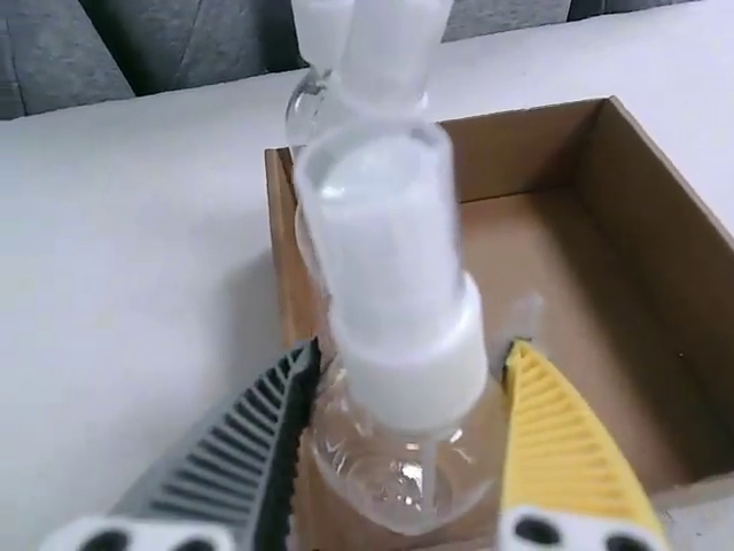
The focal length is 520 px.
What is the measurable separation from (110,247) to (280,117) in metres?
0.14

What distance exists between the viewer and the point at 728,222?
0.25 meters

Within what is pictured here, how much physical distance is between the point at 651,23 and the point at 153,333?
407 mm

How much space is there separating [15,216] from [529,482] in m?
0.33

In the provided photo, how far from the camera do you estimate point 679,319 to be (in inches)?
8.20

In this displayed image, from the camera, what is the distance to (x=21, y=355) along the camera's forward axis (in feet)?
0.79

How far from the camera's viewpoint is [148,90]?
34.7 centimetres

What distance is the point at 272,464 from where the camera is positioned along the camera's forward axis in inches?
3.54

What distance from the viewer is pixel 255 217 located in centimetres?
28.9

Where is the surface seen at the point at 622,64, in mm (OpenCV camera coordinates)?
(174, -145, 354)

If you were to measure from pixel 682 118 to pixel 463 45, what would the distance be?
15.5cm

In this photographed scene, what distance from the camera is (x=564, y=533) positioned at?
0.217 feet

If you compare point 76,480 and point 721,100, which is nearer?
point 76,480

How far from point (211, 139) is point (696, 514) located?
31.9 centimetres

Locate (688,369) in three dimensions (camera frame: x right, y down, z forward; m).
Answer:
(0.128, 0.036, 0.206)

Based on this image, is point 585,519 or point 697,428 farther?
point 697,428

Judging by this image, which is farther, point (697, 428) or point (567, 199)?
point (567, 199)

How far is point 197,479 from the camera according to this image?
8.5 centimetres

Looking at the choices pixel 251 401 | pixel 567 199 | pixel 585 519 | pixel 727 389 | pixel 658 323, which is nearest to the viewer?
pixel 585 519

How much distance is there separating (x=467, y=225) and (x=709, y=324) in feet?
0.37

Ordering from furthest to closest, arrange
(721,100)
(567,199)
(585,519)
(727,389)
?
(721,100) > (567,199) > (727,389) > (585,519)

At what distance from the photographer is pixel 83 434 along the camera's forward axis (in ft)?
0.70

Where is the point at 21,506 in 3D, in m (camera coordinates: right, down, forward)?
(-0.131, 0.086, 0.194)
